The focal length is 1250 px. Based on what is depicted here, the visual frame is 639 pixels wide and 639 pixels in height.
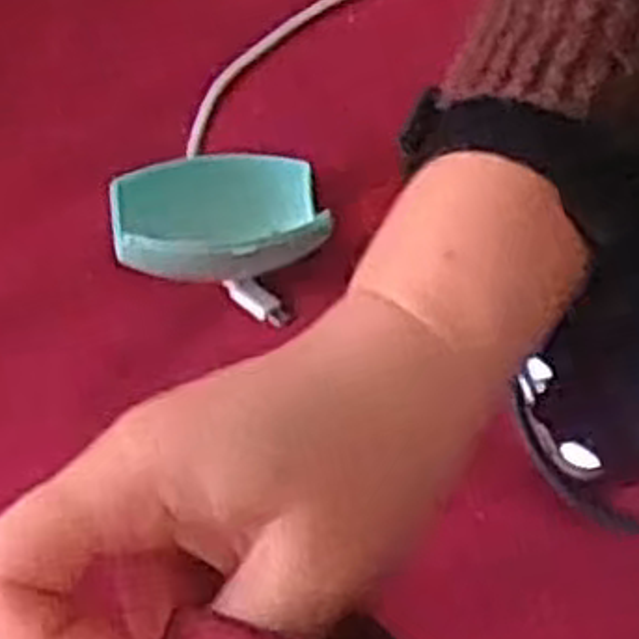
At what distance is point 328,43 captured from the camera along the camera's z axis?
0.59m

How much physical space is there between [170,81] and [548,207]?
12.70 inches

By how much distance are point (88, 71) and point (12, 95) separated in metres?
0.04

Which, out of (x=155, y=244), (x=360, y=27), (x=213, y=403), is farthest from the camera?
(x=360, y=27)

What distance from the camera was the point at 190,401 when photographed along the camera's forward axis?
0.30m

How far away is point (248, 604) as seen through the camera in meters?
0.28

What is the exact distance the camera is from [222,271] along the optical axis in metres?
0.51

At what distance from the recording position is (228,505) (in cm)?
27.8

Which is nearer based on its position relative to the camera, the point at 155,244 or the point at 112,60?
the point at 155,244

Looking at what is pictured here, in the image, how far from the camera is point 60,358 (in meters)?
0.53

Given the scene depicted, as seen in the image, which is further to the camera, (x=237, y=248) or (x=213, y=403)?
(x=237, y=248)

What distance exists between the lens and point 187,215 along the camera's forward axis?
50.3 cm

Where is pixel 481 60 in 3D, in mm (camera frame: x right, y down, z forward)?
(44, -70, 341)

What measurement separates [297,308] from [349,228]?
0.140ft

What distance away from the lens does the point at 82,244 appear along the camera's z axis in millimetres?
556

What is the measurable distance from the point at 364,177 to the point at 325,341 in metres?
0.24

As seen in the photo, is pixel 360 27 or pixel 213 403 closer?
pixel 213 403

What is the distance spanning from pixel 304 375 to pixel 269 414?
0.049ft

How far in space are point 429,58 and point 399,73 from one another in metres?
0.01

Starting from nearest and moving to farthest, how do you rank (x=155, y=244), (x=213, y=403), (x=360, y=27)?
(x=213, y=403) → (x=155, y=244) → (x=360, y=27)

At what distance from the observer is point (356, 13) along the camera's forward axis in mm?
600

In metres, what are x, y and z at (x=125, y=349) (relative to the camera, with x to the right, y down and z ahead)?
(-0.083, 0.013, 0.537)

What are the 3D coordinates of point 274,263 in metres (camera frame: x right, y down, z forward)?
(-0.018, -0.023, 0.517)
